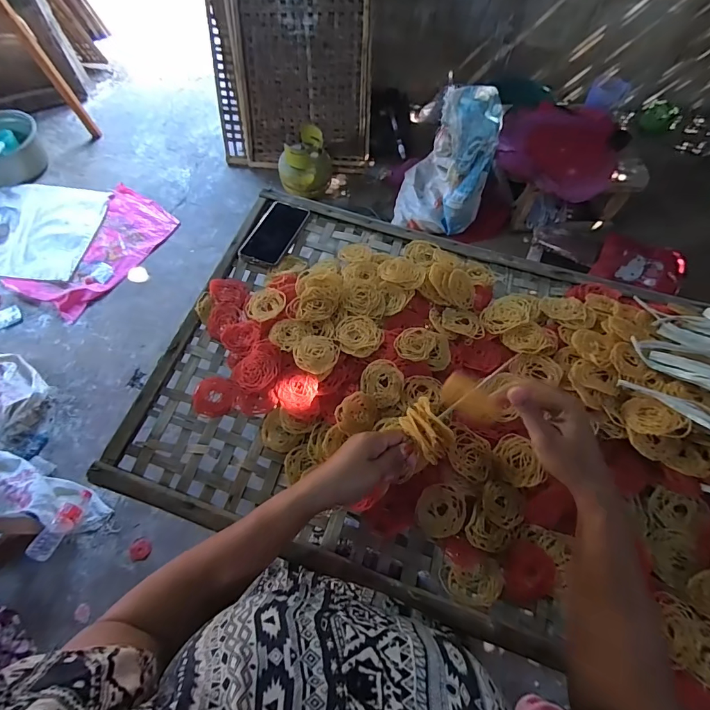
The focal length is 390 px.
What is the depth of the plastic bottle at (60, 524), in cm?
133.0
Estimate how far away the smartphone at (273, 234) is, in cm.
72.5
